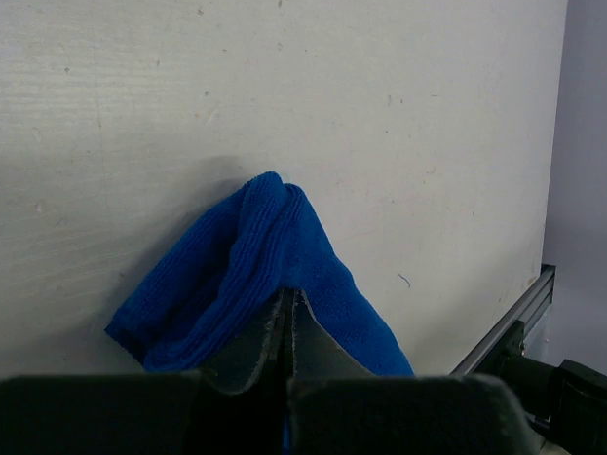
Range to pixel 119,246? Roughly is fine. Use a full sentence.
The depth of pixel 119,246 is 14 cm.
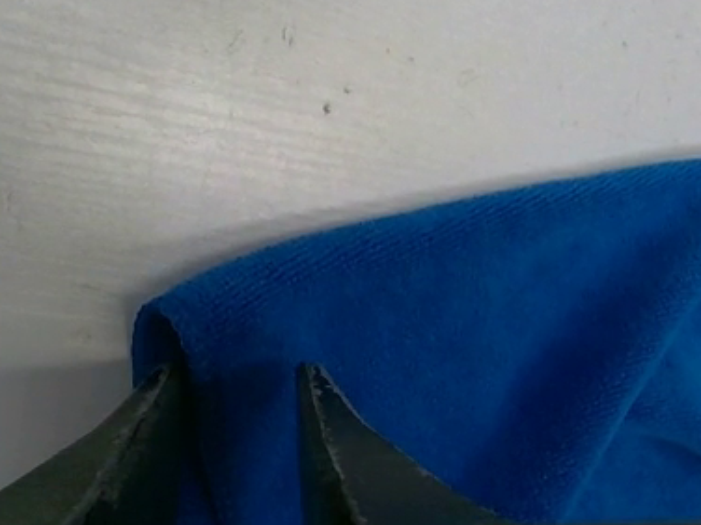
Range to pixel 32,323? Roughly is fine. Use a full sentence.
The depth of pixel 32,323 is 14 cm.
